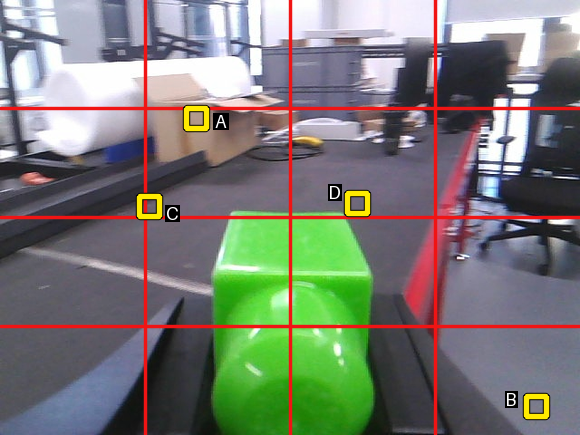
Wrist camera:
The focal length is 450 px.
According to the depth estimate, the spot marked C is 105.5 cm from the camera.
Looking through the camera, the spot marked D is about 106.6 cm away.
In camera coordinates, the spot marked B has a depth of 222.4 cm.
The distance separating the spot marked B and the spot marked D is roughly 189.4 cm.
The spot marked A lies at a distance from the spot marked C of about 29.6 cm.
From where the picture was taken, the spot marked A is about 121.3 cm away.
